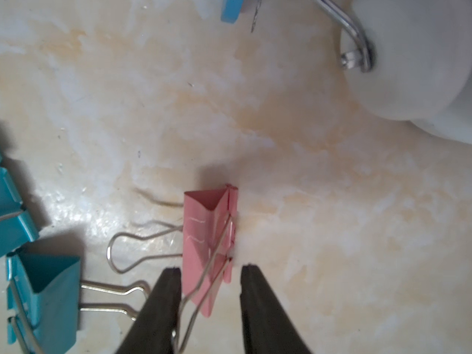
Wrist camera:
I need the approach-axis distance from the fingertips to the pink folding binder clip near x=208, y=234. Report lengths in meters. approx. 0.015 m
